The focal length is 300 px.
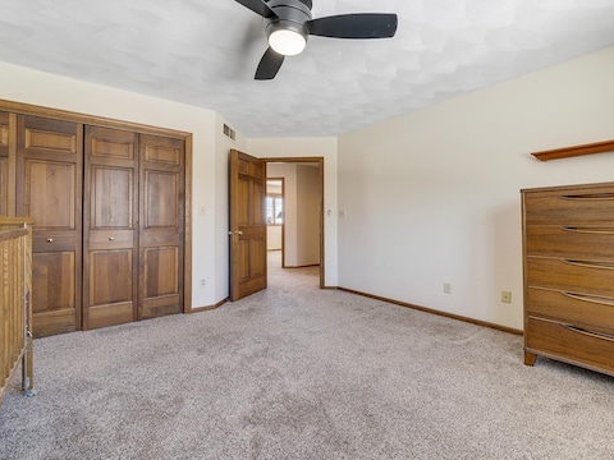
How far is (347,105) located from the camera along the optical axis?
3.27 m

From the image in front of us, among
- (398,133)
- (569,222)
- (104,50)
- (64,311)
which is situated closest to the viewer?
(569,222)

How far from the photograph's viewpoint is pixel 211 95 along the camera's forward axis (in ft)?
10.3

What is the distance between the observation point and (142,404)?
68.3 inches

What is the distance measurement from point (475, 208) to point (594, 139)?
1005mm

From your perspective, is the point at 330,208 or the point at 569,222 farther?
the point at 330,208

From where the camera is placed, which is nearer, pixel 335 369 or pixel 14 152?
pixel 335 369

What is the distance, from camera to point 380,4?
175 cm

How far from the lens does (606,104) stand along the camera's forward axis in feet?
6.68

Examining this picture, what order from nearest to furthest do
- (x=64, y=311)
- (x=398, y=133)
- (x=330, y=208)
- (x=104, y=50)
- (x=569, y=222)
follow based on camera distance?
(x=569, y=222)
(x=104, y=50)
(x=64, y=311)
(x=398, y=133)
(x=330, y=208)

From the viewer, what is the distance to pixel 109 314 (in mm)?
3092

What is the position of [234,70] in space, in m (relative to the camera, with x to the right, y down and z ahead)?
(-0.59, -1.35, 2.63)

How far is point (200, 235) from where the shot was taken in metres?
3.56

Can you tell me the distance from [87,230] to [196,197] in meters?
1.02

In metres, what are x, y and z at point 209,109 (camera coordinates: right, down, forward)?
(-1.08, -1.36, 3.53)

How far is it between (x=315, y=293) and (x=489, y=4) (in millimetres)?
3539

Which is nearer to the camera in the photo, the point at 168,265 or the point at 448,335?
the point at 448,335

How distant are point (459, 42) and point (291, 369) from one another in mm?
2562

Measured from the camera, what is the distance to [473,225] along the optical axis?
2.83 meters

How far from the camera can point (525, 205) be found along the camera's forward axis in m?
1.96

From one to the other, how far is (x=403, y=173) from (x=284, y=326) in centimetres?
221

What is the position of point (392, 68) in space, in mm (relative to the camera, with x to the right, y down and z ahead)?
(716, -1342, 2461)

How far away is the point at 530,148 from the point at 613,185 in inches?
38.4
